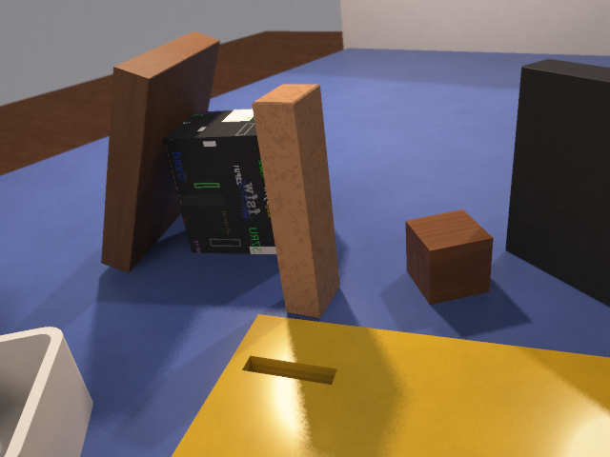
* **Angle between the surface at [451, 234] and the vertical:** 90 deg
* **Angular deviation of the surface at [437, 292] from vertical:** 0 deg
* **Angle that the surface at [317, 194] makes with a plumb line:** 0 deg
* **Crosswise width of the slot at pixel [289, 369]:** 1 cm
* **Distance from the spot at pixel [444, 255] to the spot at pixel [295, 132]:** 11 cm
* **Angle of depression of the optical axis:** 29 deg
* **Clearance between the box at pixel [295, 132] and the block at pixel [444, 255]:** 4 cm
